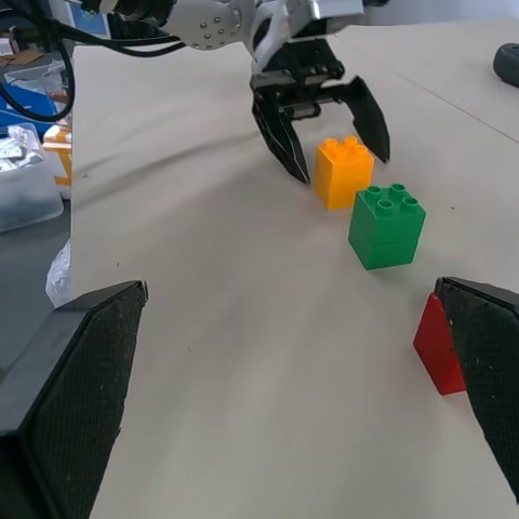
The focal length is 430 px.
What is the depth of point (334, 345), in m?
0.213
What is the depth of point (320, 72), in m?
0.317
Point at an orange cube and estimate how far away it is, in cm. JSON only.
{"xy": [343, 162], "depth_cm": 28.0}
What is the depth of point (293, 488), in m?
0.162
